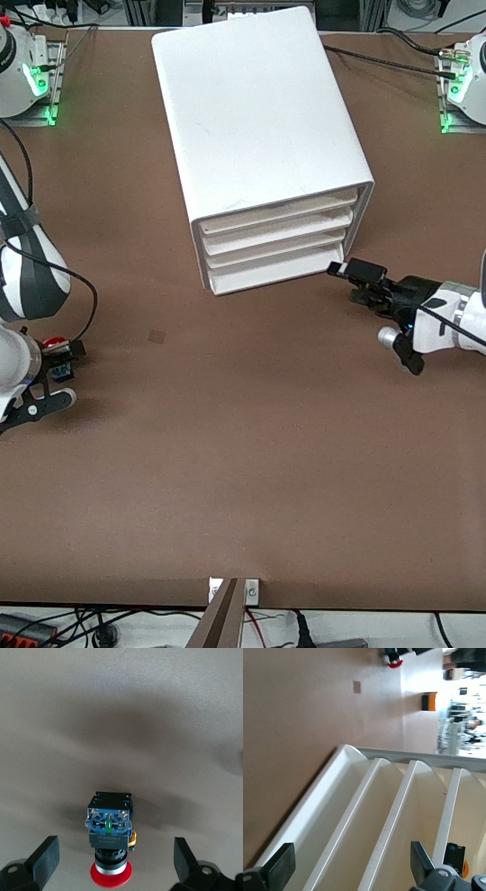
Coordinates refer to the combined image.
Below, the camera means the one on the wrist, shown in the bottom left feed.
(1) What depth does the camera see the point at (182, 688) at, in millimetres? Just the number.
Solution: 140
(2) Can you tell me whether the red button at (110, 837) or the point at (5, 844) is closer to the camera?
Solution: red button at (110, 837)
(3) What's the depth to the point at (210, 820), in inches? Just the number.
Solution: 6.9
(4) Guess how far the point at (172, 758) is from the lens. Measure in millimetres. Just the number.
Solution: 158
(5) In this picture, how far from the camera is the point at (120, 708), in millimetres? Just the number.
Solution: 149
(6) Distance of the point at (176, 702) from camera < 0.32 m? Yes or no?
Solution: Yes.
